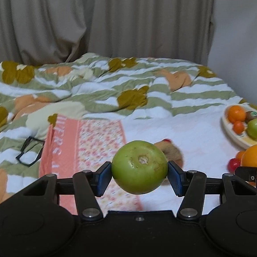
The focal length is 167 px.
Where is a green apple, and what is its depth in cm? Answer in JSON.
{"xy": [139, 167], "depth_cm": 13.1}
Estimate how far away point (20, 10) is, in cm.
74.4
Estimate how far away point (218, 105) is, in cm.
80.4
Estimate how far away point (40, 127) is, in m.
0.615
